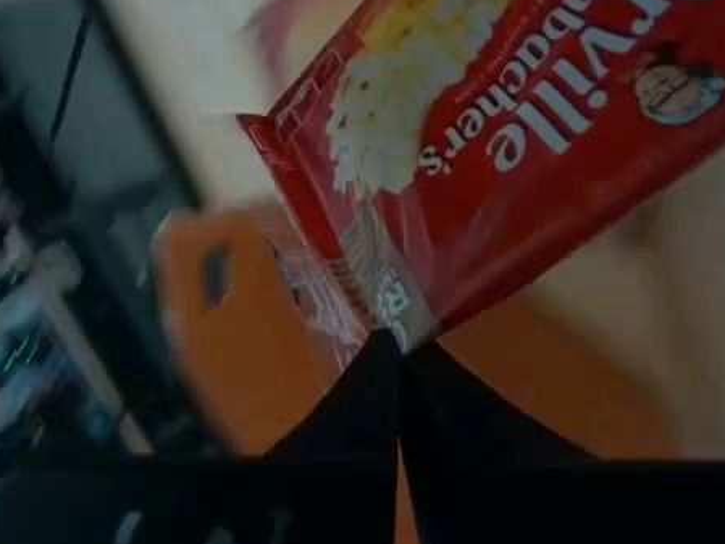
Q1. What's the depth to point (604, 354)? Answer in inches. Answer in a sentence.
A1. Point (604, 354) sits 9.9 in from the camera.

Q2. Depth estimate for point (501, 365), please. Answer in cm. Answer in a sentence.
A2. Along the camera's viewing axis, point (501, 365) is 22.5 cm out.

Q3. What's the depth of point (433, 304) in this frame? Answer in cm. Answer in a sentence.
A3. In camera coordinates, point (433, 304) has a depth of 9.8 cm.

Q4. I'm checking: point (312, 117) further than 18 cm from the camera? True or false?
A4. False

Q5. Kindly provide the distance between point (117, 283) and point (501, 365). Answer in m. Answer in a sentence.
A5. The vector from point (117, 283) to point (501, 365) has a length of 3.567 m.

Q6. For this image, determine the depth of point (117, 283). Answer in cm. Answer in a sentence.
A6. Measured from the camera, point (117, 283) is 338.1 cm away.

